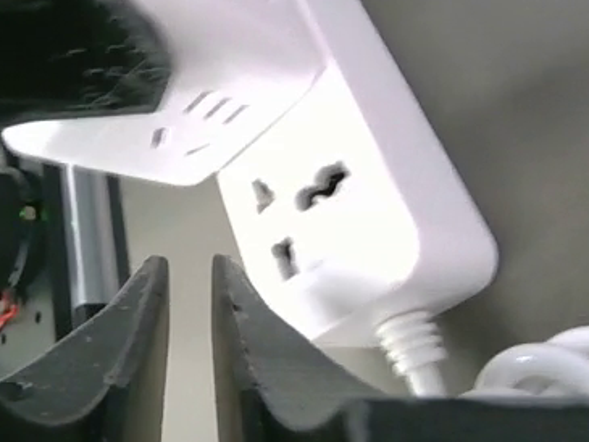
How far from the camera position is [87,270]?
0.290 meters

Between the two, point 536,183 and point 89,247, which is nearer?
point 536,183

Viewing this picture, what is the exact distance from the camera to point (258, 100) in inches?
5.82

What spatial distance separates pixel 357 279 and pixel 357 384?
0.201ft

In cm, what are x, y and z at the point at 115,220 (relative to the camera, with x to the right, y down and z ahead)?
(-8.9, 0.0, 30.5)

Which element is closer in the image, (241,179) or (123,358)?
(123,358)

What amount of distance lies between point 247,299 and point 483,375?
57mm

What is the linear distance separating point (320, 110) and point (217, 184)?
82mm

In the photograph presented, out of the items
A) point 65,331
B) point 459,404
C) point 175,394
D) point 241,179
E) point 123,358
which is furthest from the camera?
point 65,331

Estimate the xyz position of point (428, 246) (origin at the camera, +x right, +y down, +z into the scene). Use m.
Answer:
(0.027, 0.005, 0.136)

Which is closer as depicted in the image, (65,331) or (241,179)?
(241,179)

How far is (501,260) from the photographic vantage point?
0.153 m

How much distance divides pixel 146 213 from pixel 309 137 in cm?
12.1

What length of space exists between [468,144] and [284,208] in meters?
0.047

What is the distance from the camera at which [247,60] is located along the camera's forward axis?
0.444 ft

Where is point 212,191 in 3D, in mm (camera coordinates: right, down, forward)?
(-30, -11, 226)

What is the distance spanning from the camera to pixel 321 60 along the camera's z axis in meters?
0.152

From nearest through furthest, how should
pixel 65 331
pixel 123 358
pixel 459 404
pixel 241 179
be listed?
pixel 459 404 < pixel 123 358 < pixel 241 179 < pixel 65 331

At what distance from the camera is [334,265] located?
0.479ft

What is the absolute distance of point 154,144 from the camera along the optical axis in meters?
0.145

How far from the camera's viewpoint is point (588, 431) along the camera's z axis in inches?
1.42

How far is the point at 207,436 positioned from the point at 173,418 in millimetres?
20

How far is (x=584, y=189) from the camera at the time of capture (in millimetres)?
142
